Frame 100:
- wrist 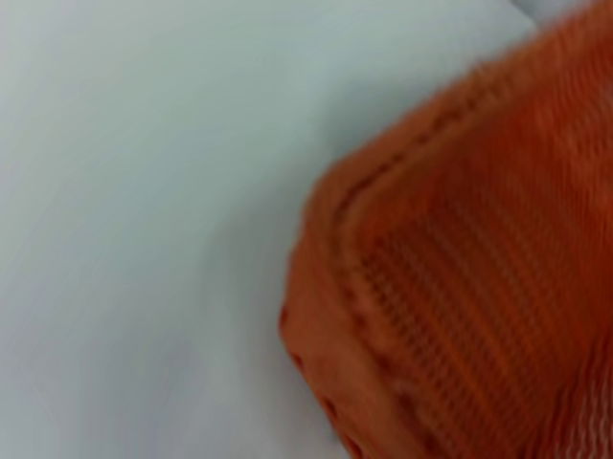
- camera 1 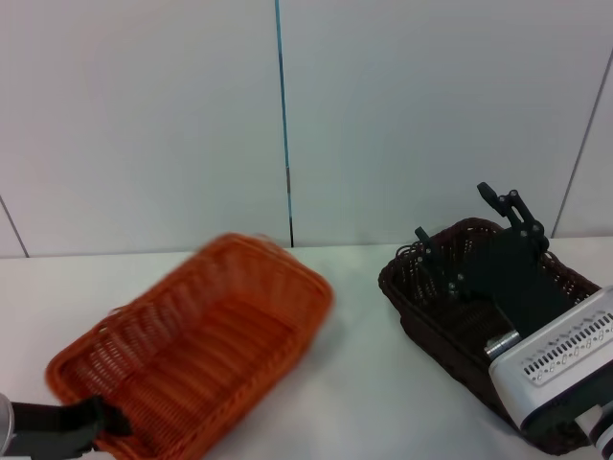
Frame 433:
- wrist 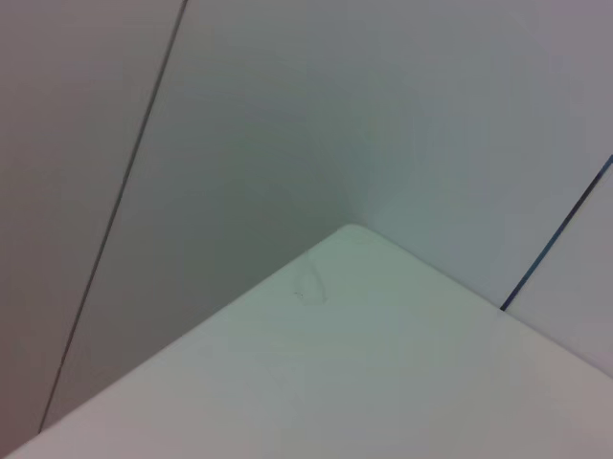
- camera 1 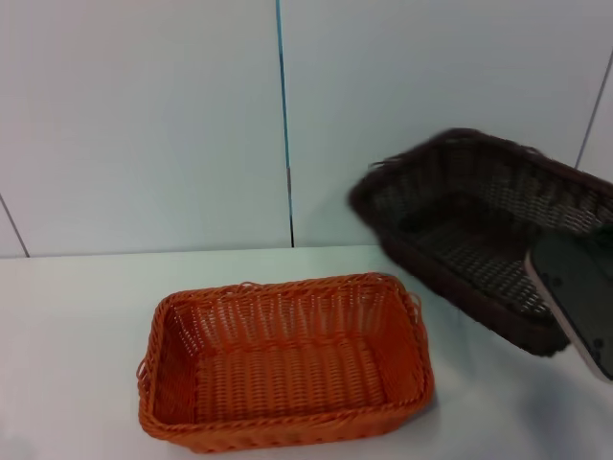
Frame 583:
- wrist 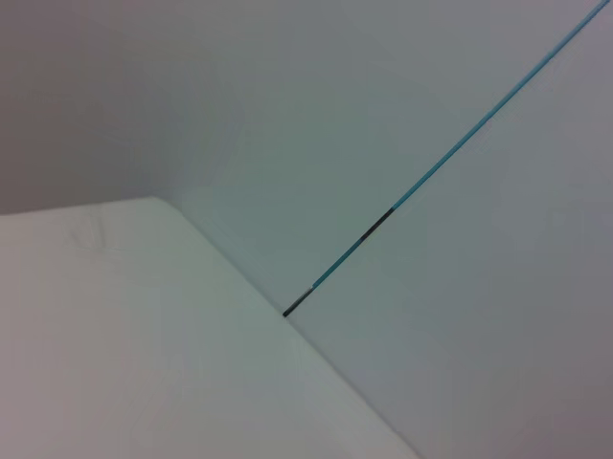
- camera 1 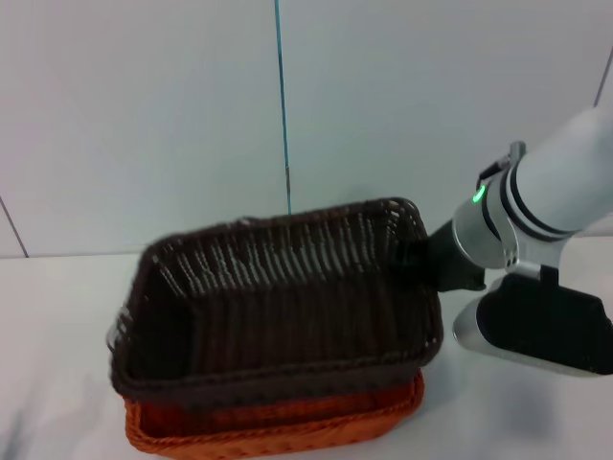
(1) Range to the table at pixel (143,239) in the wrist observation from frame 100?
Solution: 0.222 m, roughly.
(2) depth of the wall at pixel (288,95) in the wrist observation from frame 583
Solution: 0.509 m, roughly.
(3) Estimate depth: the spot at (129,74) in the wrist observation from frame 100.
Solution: I'd say 0.237 m.
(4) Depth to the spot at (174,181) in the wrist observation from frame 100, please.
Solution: Approximately 0.236 m.
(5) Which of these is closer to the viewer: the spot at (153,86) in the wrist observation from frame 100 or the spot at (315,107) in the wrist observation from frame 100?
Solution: I'd say the spot at (153,86) in the wrist observation from frame 100.
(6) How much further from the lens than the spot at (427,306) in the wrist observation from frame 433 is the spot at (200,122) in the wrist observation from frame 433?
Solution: Just about 0.118 m.
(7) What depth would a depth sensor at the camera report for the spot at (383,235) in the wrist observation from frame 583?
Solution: Maybe 0.515 m.
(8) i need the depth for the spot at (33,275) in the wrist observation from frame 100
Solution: 0.198 m or so.
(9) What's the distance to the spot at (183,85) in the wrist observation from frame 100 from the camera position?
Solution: I'd say 0.250 m.
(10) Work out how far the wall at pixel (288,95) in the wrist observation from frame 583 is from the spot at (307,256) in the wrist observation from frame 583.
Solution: The distance is about 0.143 m.
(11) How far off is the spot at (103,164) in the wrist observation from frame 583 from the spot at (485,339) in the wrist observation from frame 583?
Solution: I get 0.373 m.
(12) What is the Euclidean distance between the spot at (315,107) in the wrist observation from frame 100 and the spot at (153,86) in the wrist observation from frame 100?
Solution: It comes to 0.082 m.
